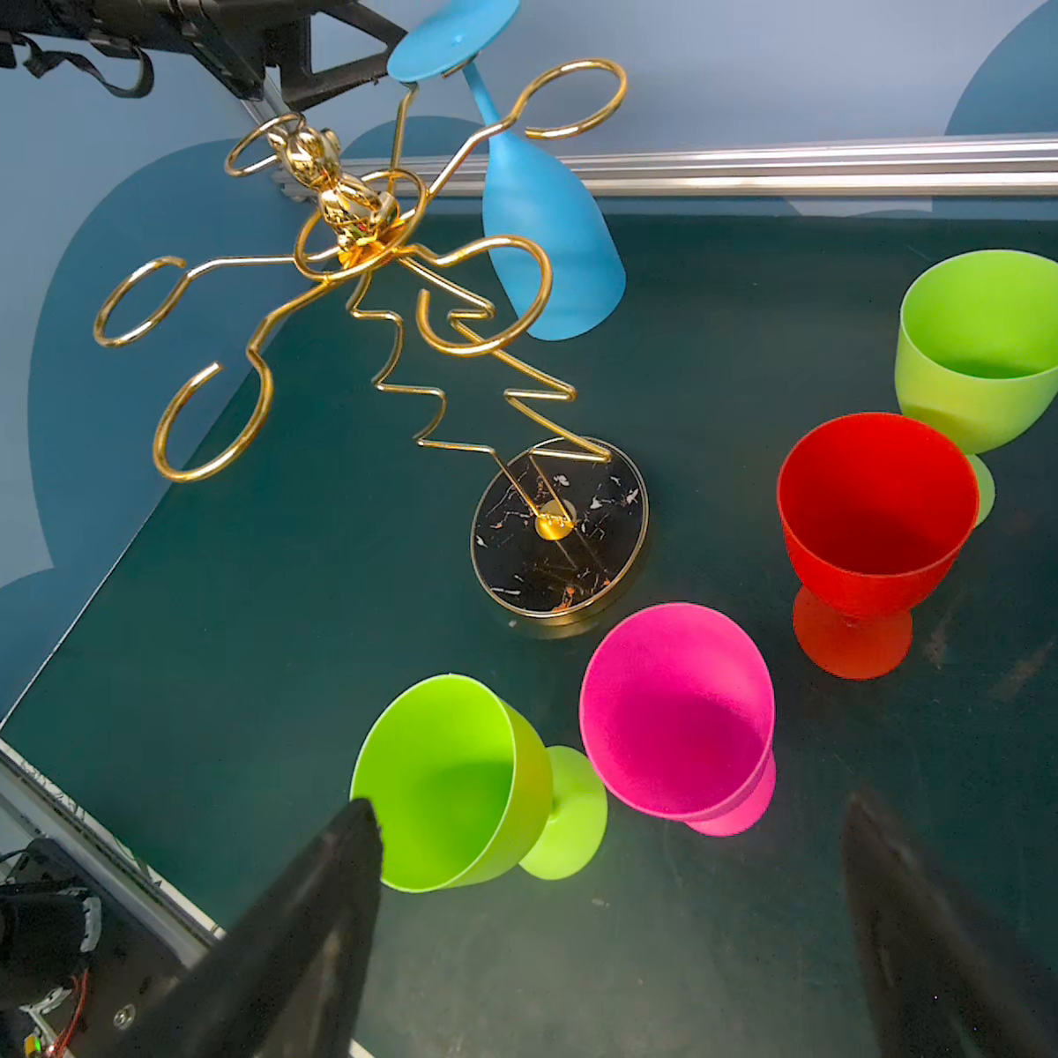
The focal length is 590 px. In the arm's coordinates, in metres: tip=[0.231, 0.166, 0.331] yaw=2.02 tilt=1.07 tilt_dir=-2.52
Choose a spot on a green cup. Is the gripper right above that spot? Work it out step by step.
Green cup: pixel (1001, 314)
Going straight down, the gripper lands at: (750, 875)
Offset right in the picture ≈ 0.185 m
Offset up in the picture ≈ 0.247 m
Picture right, in the arm's axes = (cos(yaw), sin(yaw)) = (cos(2.02), sin(2.02)) = (-0.434, 0.901)
Picture up, in the arm's axes = (-sin(yaw), cos(yaw)) = (-0.901, -0.434)
Move = offset right × picture right + offset up × picture up = 0.185 × (-0.434, 0.901) + 0.247 × (-0.901, -0.434) = (-0.303, 0.059) m
New position = tip + move = (0.231, 0.166) + (-0.303, 0.059) = (-0.072, 0.225) m
Distance to move = √((-0.303)² + 0.059²) = 0.309 m
Lined up (within 0.02 m)? 0.309 ≥ 0.02, so no
